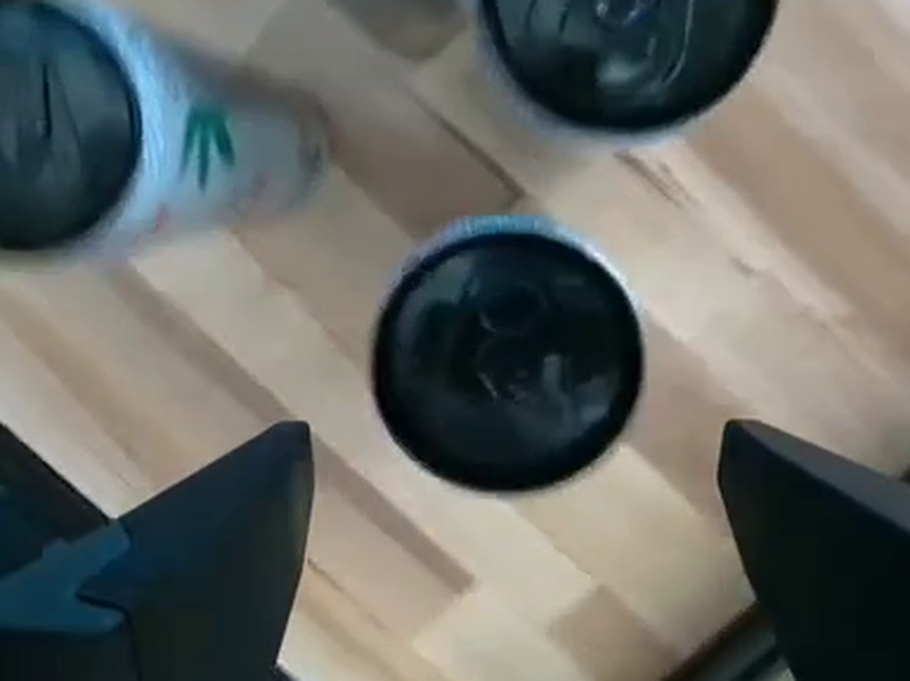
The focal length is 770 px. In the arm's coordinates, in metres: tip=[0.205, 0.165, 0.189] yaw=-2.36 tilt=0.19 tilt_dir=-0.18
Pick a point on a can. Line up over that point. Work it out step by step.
Can: pixel (74, 143)
Spot straight below the gripper: (530, 369)
Error right in the picture ≈ -0.089 m
Error up in the picture ≈ 0.044 m
Picture right, in the arm's axes = (cos(yaw), sin(yaw)) = (cos(-2.36), sin(-2.36)) = (-0.710, -0.704)
Picture up, in the arm's axes = (-sin(yaw), cos(yaw)) = (0.704, -0.710)
Move = error right × picture right + error up × picture up = -0.089 × (-0.710, -0.704) + 0.044 × (0.704, -0.710) = (0.094, 0.031) m
Target = tip + move = (0.205, 0.165) + (0.094, 0.031) = (0.299, 0.196) m
Length of the move = √(0.094² + 0.031²) = 0.099 m
Lined up already (within 0.02 m)? 0.099 ≥ 0.02, so no
